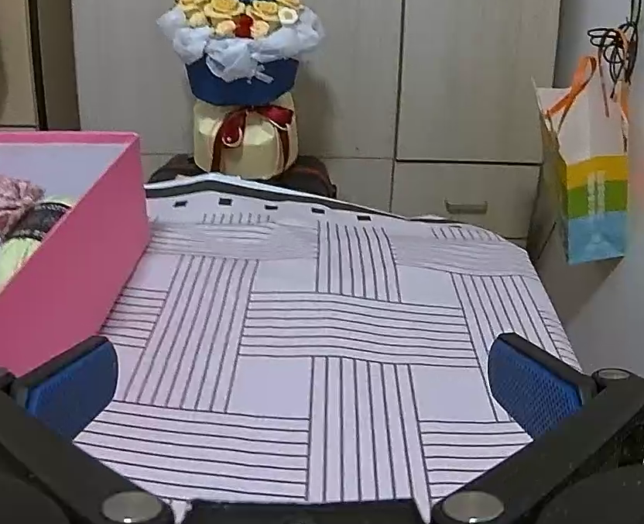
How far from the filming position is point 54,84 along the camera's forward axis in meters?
1.314

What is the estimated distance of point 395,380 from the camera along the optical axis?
0.412 m

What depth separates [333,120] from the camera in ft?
4.003

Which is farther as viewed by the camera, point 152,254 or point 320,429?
point 152,254

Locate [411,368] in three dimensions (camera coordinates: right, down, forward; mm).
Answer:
(67, 80, 427)

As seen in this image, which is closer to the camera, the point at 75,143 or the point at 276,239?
the point at 75,143

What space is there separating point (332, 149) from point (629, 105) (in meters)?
0.646

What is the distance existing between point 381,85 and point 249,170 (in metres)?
0.358

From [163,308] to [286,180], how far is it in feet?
2.085

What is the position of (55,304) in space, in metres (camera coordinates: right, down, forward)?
(-0.175, 0.030, 0.353)

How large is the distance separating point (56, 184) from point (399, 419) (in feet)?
1.293

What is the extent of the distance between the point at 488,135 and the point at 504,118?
53 mm

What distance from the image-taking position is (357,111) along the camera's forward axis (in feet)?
3.972

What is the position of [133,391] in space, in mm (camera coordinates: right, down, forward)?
(-131, 93, 385)

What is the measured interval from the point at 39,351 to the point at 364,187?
1030mm

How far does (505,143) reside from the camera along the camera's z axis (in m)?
1.248

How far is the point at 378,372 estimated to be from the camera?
41.9cm

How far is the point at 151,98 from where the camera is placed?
3.890ft

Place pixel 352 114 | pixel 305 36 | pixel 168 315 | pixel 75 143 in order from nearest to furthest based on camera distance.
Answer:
pixel 168 315 → pixel 75 143 → pixel 305 36 → pixel 352 114

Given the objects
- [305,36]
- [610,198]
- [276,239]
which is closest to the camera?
[276,239]

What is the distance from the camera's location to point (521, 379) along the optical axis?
0.116 meters

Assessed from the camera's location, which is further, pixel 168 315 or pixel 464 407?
pixel 168 315

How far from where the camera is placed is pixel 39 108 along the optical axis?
3.189 feet
